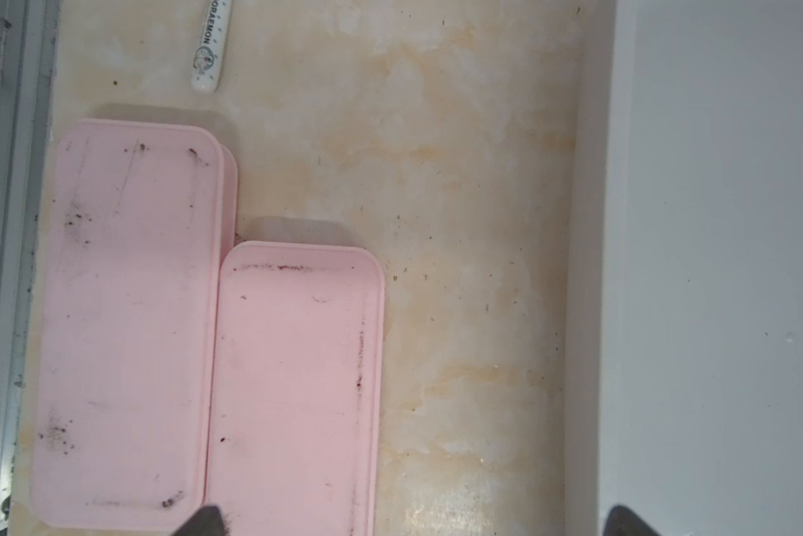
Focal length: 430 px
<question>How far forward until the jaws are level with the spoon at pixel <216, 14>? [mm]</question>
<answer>That'd be 230 millimetres.</answer>
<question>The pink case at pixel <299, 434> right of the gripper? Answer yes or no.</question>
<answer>no</answer>
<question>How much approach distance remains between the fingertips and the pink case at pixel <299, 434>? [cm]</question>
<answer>Something like 10.5 centimetres.</answer>
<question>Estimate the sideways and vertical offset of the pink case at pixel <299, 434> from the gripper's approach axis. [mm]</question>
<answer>It's 54 millimetres to the left and 85 millimetres down.</answer>
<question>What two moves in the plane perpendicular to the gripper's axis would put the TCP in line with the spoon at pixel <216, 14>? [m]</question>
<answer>Aligning the claw with the spoon at pixel <216, 14> in the end effector's frame takes 0.109 metres to the left and 0.103 metres up.</answer>
